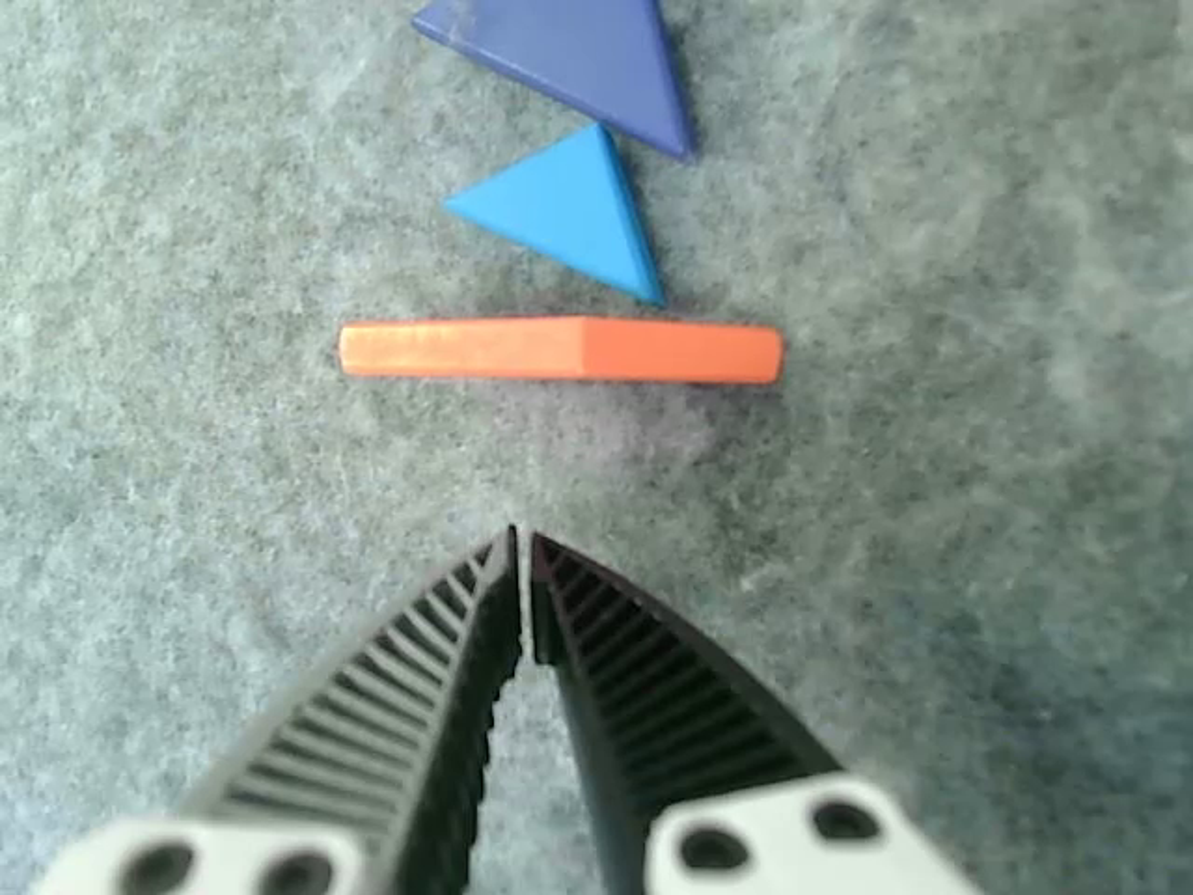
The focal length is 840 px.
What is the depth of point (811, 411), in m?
0.156
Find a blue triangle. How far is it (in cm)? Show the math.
Position in the image: (569, 207)
Edge pixels: (552, 257), (608, 135)
Apparent size = sqrt((608 - 552)**2 + (257 - 135)**2) = 134 px
Real size ~ 2.6 cm
Distance from the camera = focal length * real size / apparent size = 840 * 2.6 / 134 = 16.3 cm
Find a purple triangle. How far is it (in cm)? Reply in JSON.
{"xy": [562, 45], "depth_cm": 16.6}
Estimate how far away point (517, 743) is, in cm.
17.4
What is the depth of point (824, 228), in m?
0.156
